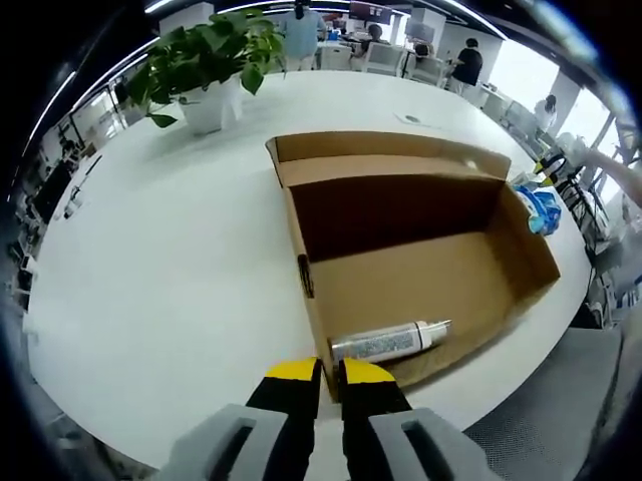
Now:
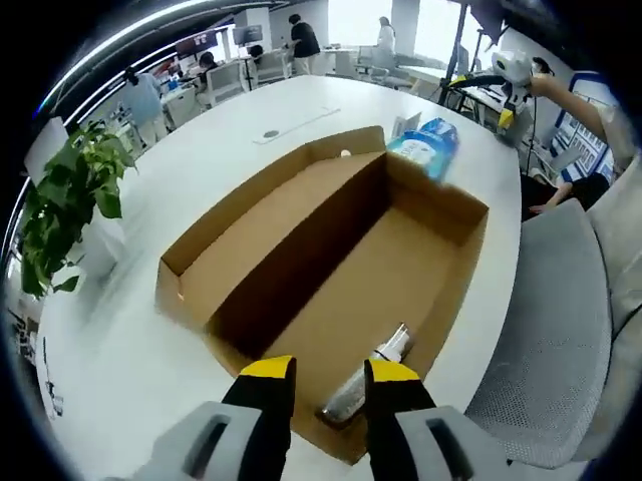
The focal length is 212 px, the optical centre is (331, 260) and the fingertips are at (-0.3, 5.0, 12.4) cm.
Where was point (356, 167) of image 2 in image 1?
[477, 174]
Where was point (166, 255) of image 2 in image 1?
[280, 138]
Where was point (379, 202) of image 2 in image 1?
[475, 219]
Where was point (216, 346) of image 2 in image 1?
[288, 213]
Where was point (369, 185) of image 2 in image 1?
[479, 196]
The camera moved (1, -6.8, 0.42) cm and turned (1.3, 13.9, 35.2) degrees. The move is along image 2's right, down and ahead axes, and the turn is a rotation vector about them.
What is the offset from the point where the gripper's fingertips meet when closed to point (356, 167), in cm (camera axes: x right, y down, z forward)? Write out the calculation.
Match in image 1: (477, 174)
Lens distortion: too large to triangulate
Estimated depth: about 23.1 cm
Right of the camera: about 3.0 cm
Down from the camera: about -11.0 cm
From the fingertips = (right, down, depth) - fingertips = (3.0, -11.0, 23.1) - (-0.3, 5.0, 12.4) = (3.3, -16.0, 10.7) cm
Would closing now pinch that exact spot? no
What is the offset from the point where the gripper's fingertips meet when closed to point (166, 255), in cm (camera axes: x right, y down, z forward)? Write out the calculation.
Match in image 1: (280, 138)
Lens distortion: too large to triangulate
Estimated depth: about 21.6 cm
Right of the camera: about -21.7 cm
Down from the camera: about -0.8 cm
From the fingertips = (right, down, depth) - fingertips = (-21.7, -0.8, 21.6) - (-0.3, 5.0, 12.4) = (-21.4, -5.8, 9.2) cm
Would closing now pinch that exact spot? no
